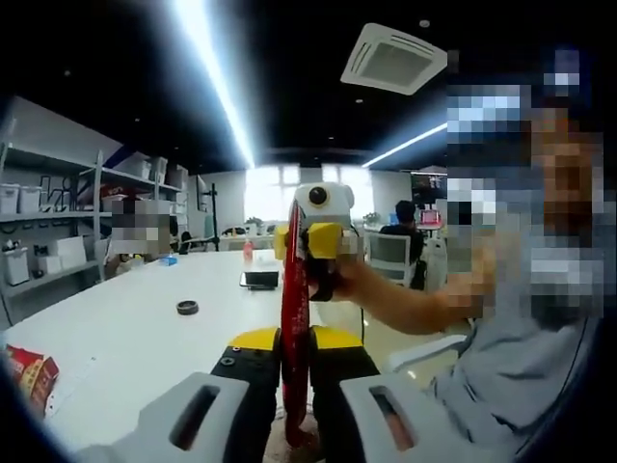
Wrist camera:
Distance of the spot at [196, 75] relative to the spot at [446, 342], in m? 2.92 m.
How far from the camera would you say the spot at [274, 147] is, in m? 4.11 m.
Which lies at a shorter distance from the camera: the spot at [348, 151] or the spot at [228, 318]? The spot at [228, 318].
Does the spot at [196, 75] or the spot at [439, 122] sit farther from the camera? The spot at [439, 122].
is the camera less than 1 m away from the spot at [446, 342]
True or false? True.
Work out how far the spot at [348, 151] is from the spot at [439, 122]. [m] 2.29 m.
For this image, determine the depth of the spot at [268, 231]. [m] 3.89 m.
